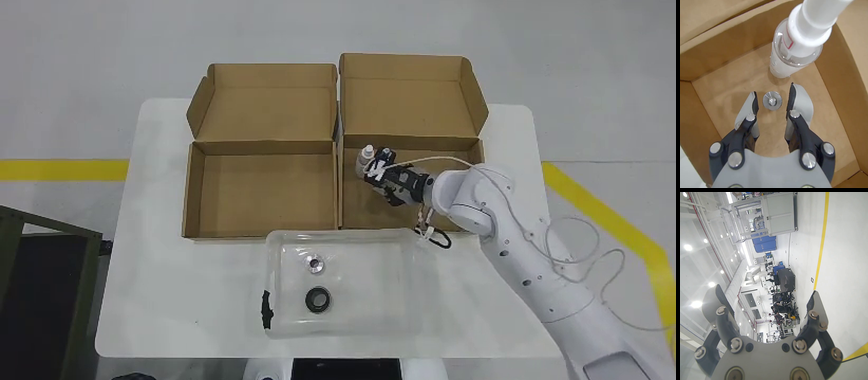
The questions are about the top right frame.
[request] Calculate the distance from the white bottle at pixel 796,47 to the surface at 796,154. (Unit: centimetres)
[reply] ~6.8 centimeters
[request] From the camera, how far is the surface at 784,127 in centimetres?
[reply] ~17.6 centimeters
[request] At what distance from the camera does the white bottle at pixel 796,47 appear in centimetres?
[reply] ~6.1 centimeters
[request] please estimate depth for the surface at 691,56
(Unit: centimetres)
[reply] ~11.0 centimeters
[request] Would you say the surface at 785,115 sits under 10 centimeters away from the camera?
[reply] no
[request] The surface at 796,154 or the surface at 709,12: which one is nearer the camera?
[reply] the surface at 796,154
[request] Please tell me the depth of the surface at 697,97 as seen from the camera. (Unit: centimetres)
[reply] ~16.0 centimeters
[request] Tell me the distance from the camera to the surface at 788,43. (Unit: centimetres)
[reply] ~6.3 centimeters
